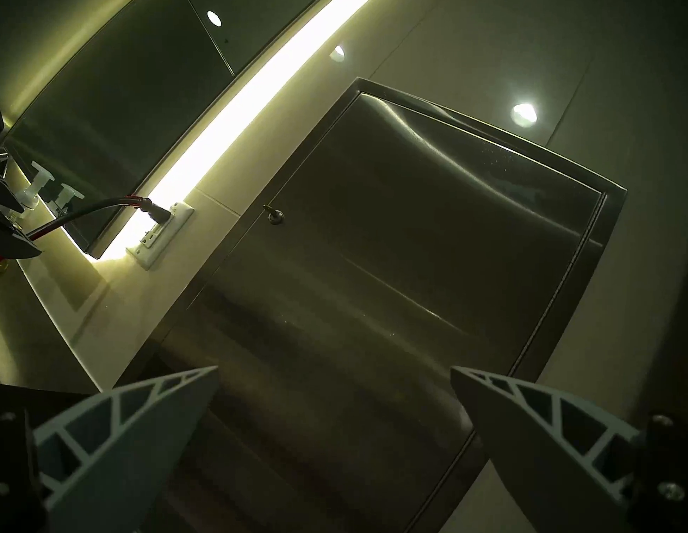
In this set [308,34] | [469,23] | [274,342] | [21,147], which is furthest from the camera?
[21,147]

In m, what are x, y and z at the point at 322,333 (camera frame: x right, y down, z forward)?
(-0.026, 0.081, 0.416)

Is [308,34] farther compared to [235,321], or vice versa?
[308,34]

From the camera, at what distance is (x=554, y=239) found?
1.304ft

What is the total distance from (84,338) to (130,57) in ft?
2.034

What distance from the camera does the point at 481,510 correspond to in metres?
0.322

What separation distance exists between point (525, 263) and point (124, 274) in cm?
58.2

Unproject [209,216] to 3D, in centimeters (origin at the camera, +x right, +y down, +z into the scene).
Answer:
(-20.9, -7.9, 52.4)

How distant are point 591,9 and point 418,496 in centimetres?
85.4

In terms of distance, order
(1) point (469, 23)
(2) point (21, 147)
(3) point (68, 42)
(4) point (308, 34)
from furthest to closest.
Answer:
(3) point (68, 42) → (2) point (21, 147) → (4) point (308, 34) → (1) point (469, 23)

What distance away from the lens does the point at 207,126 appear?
21.75 inches

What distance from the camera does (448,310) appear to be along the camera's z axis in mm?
394

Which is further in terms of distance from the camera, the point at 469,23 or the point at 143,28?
the point at 143,28

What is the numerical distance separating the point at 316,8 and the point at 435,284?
0.563 meters

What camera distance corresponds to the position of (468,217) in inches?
16.89

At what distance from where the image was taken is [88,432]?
65mm

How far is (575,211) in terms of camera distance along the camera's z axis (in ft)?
1.327

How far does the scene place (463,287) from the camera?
0.399 meters

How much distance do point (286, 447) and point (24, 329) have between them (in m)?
0.439

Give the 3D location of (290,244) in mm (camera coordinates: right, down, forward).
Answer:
(-73, -31, 469)

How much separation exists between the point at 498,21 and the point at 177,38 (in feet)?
2.098

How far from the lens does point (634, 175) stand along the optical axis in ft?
1.354

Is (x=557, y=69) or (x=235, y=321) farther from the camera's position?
(x=557, y=69)
